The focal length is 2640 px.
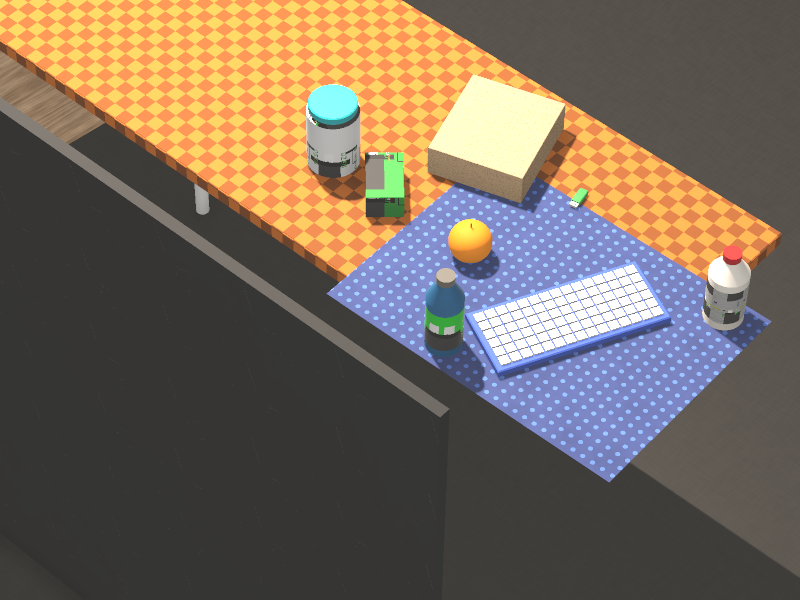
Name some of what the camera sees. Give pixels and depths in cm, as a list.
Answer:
- jar (333, 131): 431.0 cm
- box (384, 184): 432.8 cm

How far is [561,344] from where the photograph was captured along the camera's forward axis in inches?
163.38

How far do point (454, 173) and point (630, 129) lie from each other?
1458 millimetres

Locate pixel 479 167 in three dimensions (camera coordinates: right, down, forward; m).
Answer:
(0.131, -0.218, 4.348)

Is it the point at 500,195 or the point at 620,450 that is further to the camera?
the point at 500,195

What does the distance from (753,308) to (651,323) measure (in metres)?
1.299

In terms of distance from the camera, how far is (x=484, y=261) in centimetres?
428.4

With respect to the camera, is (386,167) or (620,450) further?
(386,167)

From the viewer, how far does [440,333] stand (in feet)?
13.482

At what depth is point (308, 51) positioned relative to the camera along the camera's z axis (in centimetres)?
459.8

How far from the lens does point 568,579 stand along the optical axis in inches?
196.70

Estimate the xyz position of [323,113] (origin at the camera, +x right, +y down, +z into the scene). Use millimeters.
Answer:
(-125, -304, 4302)

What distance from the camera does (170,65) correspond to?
4.572m

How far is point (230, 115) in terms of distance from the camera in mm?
4495

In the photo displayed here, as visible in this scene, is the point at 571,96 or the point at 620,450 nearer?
the point at 620,450

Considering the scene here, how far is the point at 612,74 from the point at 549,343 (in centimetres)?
184.1

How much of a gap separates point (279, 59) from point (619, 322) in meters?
0.823

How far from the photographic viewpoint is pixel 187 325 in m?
3.991
